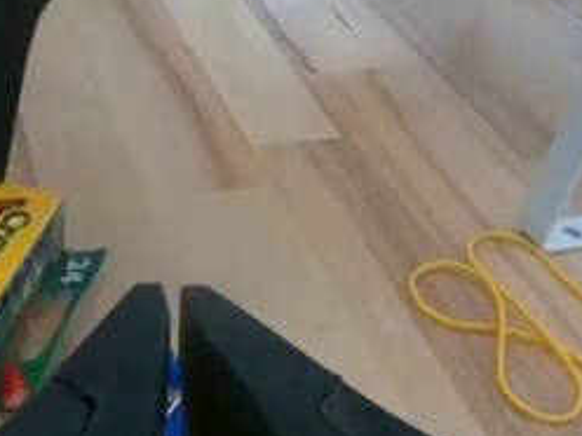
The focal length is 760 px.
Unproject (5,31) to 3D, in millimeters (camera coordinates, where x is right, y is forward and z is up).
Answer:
(-89, 225, 59)

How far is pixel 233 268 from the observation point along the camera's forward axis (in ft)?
0.891

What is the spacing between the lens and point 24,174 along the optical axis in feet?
0.944

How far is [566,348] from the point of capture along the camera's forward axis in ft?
0.898

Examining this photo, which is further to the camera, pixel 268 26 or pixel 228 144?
pixel 268 26

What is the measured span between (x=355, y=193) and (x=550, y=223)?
6.9 cm

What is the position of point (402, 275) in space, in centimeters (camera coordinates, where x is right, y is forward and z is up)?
(3.7, 28.5, -2.0)

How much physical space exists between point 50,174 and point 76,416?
0.791 ft

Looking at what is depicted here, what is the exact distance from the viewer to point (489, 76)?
0.404m

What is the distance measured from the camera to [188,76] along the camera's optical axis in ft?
1.185

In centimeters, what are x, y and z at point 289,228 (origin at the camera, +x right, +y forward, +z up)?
(-0.2, 29.3, -0.4)

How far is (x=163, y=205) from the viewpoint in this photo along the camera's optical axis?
0.289 meters

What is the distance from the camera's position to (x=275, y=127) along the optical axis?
341 mm

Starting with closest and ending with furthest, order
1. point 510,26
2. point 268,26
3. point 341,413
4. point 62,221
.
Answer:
1. point 341,413
2. point 62,221
3. point 268,26
4. point 510,26

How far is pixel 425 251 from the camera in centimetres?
29.7

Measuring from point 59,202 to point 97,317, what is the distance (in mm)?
40

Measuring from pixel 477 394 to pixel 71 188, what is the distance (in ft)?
0.515

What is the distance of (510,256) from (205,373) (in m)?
0.234

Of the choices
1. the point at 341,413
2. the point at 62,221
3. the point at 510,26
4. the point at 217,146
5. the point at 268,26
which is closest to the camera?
the point at 341,413

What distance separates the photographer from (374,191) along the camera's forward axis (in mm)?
319

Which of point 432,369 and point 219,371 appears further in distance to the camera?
point 432,369

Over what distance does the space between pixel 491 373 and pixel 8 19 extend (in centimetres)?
18.8

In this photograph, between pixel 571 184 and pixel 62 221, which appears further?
pixel 571 184
